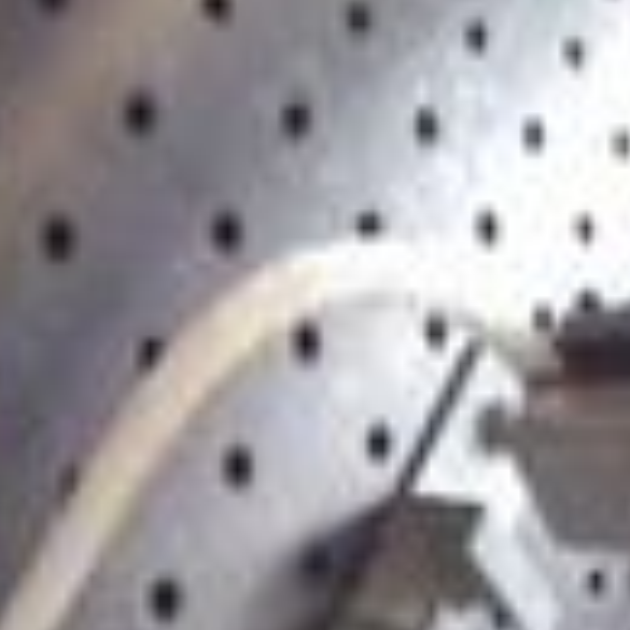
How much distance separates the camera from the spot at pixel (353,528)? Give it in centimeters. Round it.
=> 22 centimeters, roughly.
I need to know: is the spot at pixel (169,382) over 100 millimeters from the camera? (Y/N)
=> Y
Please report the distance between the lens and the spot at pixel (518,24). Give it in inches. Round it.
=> I'd estimate 10 inches.
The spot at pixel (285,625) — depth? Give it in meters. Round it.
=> 0.21 meters, roughly.
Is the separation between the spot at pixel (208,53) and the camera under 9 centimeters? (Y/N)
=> N
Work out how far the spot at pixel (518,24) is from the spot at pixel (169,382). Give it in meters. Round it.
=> It comes to 0.14 meters.
